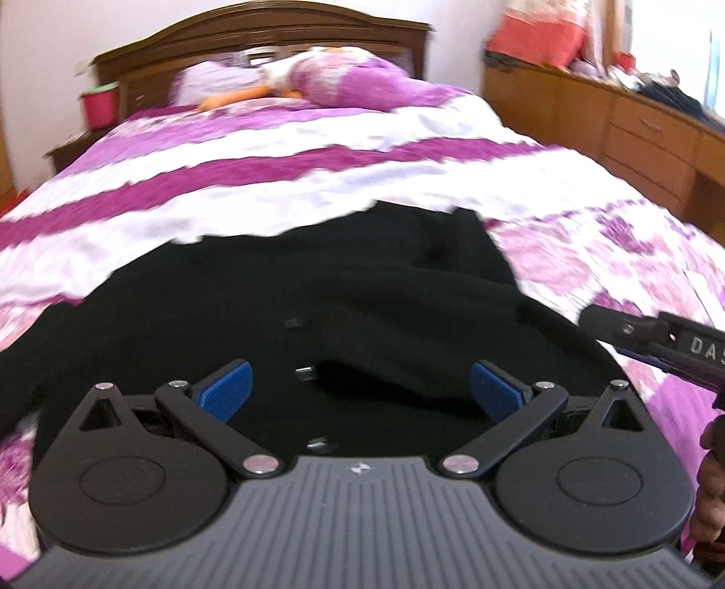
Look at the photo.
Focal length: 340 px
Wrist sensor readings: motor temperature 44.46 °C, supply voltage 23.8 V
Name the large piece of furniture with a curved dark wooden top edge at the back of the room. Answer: a bed
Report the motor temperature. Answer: 44.46 °C
How far is the garment seen at 316,294 from me, looking through this camera, in centimeters? Number only. Answer: 28.7
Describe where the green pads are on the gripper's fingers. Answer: The pads are blue, not green; they're on the inner sides of the fingertips.
What's the depth to the bed seen at 272,190, in centimeters? Number only. Answer: 44.7
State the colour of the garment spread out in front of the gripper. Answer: black
